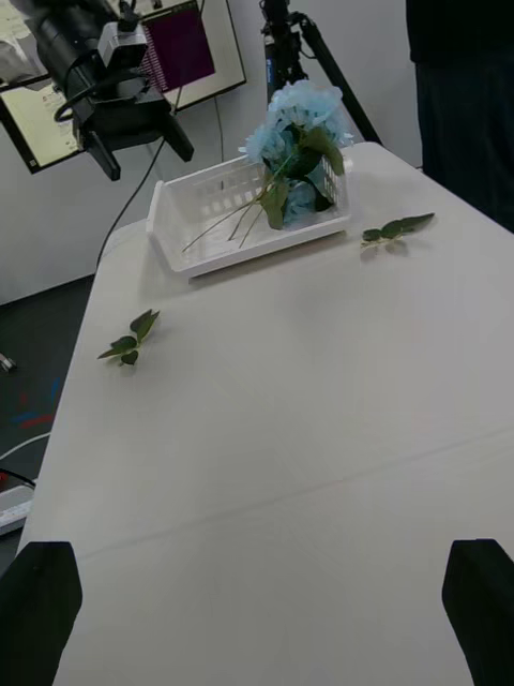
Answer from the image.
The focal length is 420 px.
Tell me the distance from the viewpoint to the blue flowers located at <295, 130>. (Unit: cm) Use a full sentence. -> The scene depth at the blue flowers located at <295, 130> is 76.5 cm.
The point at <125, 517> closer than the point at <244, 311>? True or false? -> True
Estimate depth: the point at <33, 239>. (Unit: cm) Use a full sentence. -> The z-distance from the camera to the point at <33, 239> is 251.3 cm.
